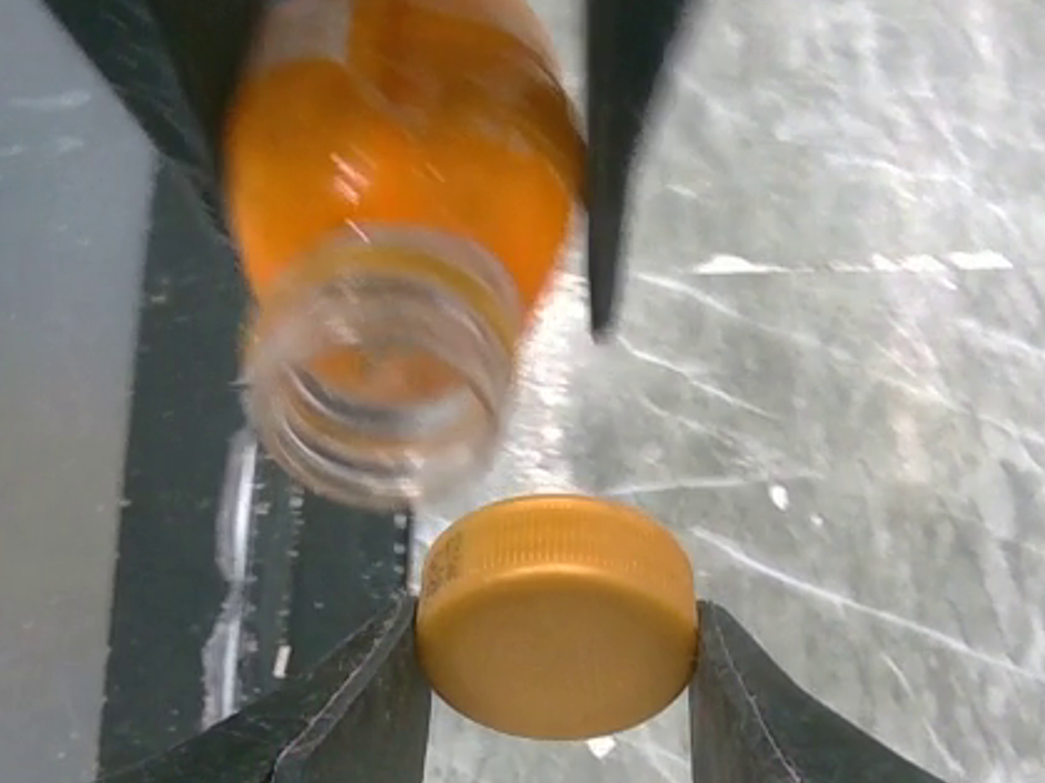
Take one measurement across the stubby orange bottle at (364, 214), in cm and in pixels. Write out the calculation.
Physical size ≈ 5.5 cm
Edge pixels: (224, 168), (548, 276)
Apparent size = √((548 − 224)² + (276 − 168)²) = 342 px
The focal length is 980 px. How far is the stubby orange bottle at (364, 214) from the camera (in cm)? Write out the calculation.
Depth = focal length × physical size ÷ apparent size = 980 × 5.5 ÷ 342 = 15.8 cm
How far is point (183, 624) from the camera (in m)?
0.368
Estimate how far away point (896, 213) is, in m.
0.354
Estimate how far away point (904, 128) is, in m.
0.358
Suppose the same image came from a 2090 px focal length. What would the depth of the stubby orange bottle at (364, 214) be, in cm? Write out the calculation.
Depth = focal length × physical size ÷ apparent size = 2090 × 5.5 ÷ 342 = 33.6 cm
